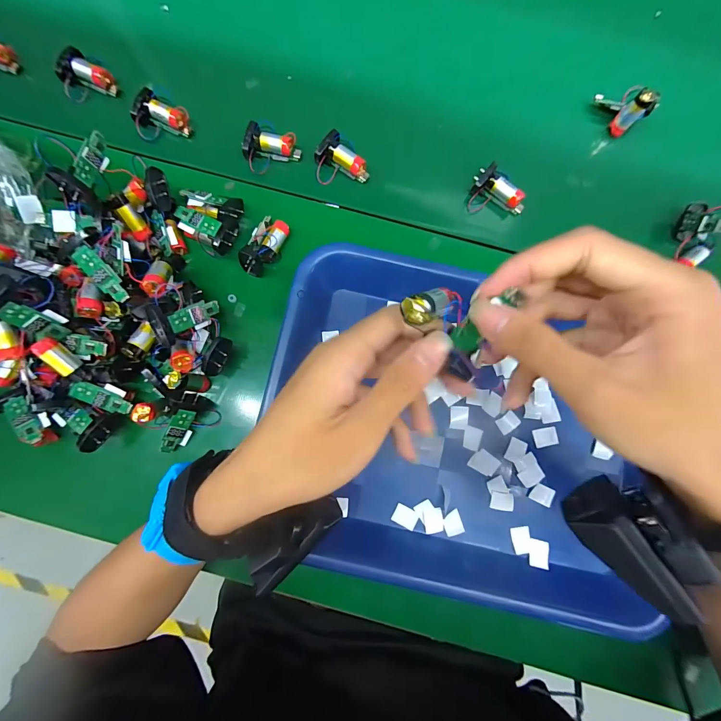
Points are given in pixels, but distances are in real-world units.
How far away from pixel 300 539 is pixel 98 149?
1.058 ft

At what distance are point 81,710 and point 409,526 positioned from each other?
0.227 metres

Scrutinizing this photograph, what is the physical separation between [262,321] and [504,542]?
286 millimetres

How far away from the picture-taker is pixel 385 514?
0.937ft

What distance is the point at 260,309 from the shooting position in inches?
12.39

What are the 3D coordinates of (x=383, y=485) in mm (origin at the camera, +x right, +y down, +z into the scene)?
(20, 108, 292)

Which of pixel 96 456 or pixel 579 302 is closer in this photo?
pixel 579 302

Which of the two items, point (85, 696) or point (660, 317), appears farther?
point (85, 696)

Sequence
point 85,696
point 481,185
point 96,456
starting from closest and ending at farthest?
point 85,696 → point 481,185 → point 96,456

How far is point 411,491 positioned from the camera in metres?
0.289

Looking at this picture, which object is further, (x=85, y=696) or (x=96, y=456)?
(x=96, y=456)

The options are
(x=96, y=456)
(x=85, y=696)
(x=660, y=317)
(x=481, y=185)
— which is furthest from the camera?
(x=96, y=456)

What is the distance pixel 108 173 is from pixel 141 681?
1.217ft

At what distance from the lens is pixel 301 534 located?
7.99 inches

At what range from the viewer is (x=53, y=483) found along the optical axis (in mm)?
340

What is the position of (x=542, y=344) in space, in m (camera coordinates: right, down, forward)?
(0.076, -0.007, 0.142)

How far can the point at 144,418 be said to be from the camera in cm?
26.3

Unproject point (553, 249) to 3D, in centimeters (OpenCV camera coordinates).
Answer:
(8.2, -4.7, 14.4)

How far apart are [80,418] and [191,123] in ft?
0.959

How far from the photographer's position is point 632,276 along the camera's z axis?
13.3 cm

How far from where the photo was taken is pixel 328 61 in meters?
0.349

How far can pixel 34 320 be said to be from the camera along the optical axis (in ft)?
0.742

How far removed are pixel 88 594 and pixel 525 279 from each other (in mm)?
333
